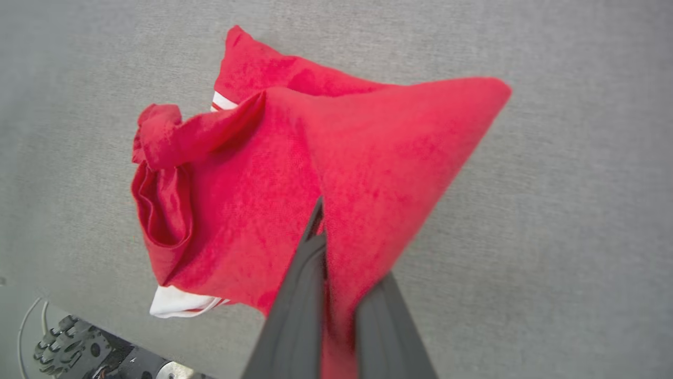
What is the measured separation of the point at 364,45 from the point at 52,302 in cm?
38.6

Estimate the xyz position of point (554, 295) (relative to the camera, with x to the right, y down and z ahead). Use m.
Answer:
(0.145, 0.073, 0.163)

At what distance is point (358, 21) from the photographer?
20.7cm

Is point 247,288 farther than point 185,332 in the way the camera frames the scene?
No

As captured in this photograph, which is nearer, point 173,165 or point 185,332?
point 173,165

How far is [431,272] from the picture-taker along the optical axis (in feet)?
0.58

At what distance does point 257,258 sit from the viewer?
17.3cm

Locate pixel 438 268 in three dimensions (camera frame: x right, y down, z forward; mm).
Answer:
(71, 57, 176)

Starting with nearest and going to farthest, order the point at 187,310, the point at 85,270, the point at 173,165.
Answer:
the point at 173,165 < the point at 187,310 < the point at 85,270

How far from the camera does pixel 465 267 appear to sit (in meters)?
0.17

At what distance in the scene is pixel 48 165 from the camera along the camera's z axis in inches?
9.66

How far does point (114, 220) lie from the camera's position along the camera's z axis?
226 mm

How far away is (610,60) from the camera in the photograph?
6.94 inches

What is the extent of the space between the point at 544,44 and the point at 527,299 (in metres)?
0.18

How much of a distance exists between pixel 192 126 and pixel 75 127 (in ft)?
0.62

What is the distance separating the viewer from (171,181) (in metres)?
0.17

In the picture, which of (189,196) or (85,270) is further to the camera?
(85,270)

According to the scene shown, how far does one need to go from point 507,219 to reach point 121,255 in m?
0.32

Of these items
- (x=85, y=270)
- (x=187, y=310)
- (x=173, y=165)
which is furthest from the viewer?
(x=85, y=270)

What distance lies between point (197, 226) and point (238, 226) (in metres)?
0.03

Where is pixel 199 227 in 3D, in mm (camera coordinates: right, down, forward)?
(-95, 29, 179)

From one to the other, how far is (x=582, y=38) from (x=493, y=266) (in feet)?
0.60

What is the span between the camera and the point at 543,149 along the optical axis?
174mm
